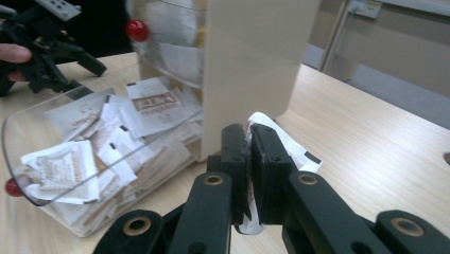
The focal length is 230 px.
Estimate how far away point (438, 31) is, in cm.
105.7
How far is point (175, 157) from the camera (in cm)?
21.1
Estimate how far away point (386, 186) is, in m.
0.26
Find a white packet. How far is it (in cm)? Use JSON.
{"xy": [63, 163], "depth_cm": 18.6}
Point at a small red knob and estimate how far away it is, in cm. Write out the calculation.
Pixel: (138, 32)
Endpoints: (126, 30), (149, 30)
Size in pixels = 149 − 126 = 23 px
Real size ≈ 1.8 cm
Distance from the camera = focal length × real size / size in pixels = 230 × 1.8 / 23 = 18.0 cm
